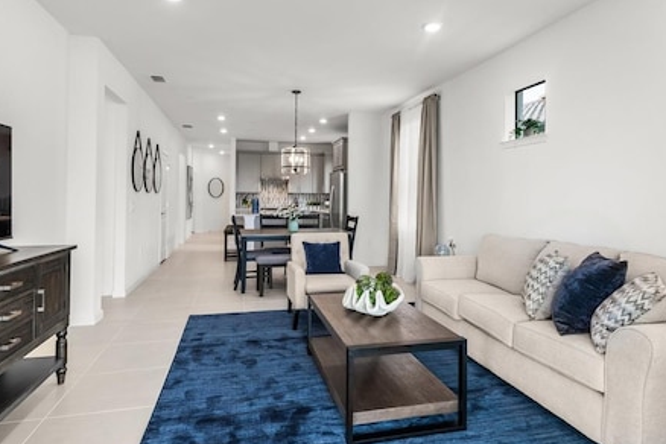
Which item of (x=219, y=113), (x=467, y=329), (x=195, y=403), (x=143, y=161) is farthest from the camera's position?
(x=219, y=113)

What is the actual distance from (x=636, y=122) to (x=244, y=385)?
3.29 m

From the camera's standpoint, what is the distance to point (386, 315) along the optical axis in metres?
2.86

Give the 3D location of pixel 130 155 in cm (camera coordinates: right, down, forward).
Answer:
(-266, -88, 538)

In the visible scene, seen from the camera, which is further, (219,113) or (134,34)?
(219,113)

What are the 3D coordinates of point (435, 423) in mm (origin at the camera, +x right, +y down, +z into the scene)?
(582, 1138, 2424)

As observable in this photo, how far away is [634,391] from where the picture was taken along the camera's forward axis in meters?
1.92

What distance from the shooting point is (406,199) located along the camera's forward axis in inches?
271

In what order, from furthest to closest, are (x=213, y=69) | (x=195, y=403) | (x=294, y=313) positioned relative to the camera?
(x=213, y=69)
(x=294, y=313)
(x=195, y=403)

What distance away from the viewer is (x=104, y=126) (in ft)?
14.5

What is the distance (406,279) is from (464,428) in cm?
435

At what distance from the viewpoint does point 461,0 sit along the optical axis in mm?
3174

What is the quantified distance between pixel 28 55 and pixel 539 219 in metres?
4.58

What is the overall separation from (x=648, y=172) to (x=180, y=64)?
466 centimetres

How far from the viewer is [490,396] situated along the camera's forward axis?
2.78 m

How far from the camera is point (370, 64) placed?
4758 mm

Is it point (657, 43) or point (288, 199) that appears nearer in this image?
point (657, 43)

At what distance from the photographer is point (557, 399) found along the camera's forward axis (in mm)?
2410

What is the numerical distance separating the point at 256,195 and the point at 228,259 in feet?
12.4

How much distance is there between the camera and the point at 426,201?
578cm

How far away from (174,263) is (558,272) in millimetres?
6860

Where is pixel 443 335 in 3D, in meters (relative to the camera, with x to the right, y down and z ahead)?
(0.63, 0.65, 2.43)
